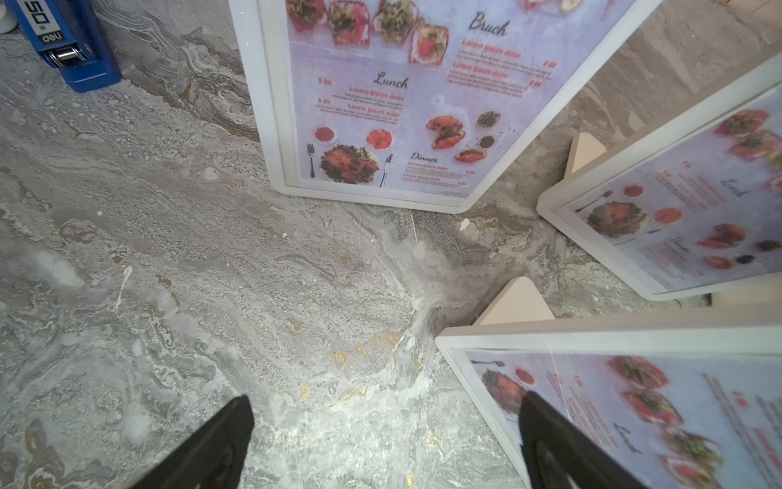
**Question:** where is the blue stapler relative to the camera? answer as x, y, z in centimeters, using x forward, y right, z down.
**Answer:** (16.8, -19.8, -12.9)

